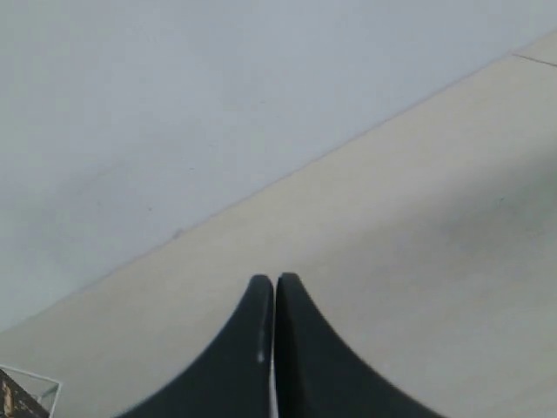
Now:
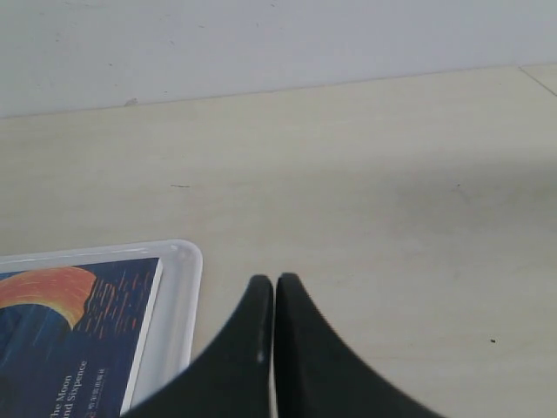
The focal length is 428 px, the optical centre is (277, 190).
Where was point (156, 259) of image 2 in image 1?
hidden
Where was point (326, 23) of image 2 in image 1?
[317, 100]
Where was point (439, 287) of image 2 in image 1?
[521, 321]
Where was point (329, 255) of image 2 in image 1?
[399, 324]
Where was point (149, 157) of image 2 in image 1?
[206, 282]
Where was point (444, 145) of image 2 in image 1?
[472, 166]
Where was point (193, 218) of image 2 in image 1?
hidden
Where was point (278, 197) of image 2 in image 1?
[332, 279]
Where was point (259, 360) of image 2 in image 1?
on the gripper
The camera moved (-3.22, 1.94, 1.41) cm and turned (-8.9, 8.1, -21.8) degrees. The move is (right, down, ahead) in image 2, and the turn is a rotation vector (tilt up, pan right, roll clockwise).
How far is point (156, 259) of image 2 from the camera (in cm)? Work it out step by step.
Match in image 1: hidden, so can't triangulate
Depth by eye ≈ 36.8 cm
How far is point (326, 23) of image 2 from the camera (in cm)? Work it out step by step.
Match in image 1: (317, 100)
Lens distortion: small
With the camera's turn undone = (317, 100) rotated by (8.9, -8.1, 21.8) degrees = (303, 41)
Parallax in x = 303 - 326 = -23 px
Pixels from centre = 303 - 277 = 26 px
Depth = (focal length * move right - pixels from centre * move ahead) / parallax = (428 * (-3.22) - 26 * 1.41) / (-23) = (-1378.16 - 36.66) / (-23) = -1414.82 / (-23) = 61.5 cm
